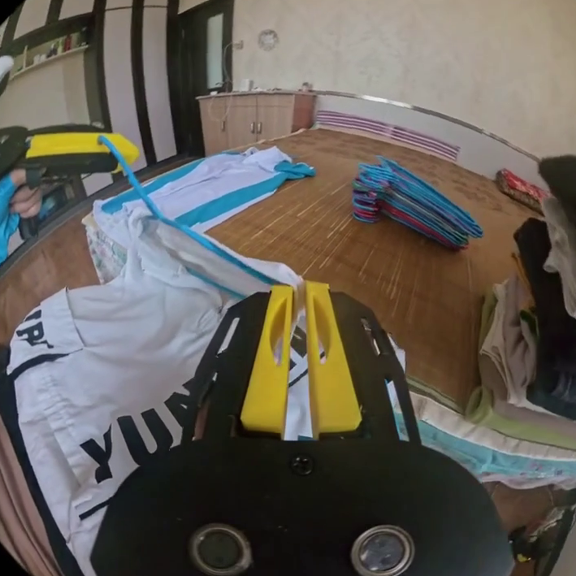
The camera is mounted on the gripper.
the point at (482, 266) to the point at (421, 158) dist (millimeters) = 1638
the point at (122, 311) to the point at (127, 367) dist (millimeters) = 150
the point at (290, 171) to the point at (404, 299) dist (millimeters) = 803
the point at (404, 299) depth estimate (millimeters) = 495
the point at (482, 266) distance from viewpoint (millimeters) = 608
